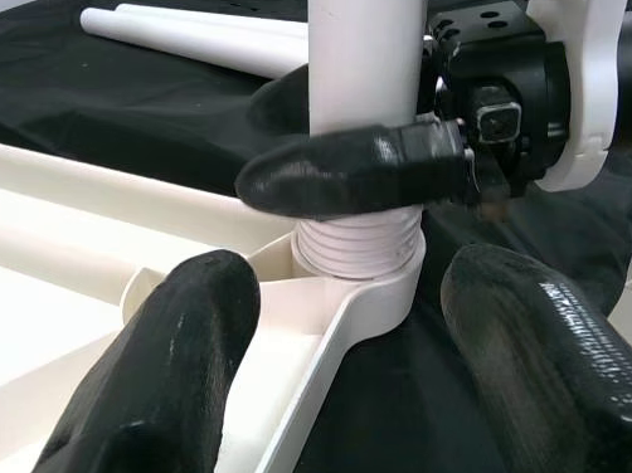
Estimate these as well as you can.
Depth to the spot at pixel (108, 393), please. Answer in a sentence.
Relative to the camera, the spot at pixel (108, 393) sits at a depth of 5.9 cm.
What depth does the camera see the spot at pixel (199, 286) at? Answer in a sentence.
The spot at pixel (199, 286) appears at a camera distance of 7.9 cm.
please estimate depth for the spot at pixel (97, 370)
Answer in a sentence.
The camera sees the spot at pixel (97, 370) at a depth of 6.7 cm.
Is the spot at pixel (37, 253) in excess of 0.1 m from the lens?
Yes.
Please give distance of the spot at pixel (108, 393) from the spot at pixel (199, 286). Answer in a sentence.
The vector from the spot at pixel (108, 393) to the spot at pixel (199, 286) has a length of 2.4 cm.
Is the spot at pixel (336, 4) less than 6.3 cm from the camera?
No.
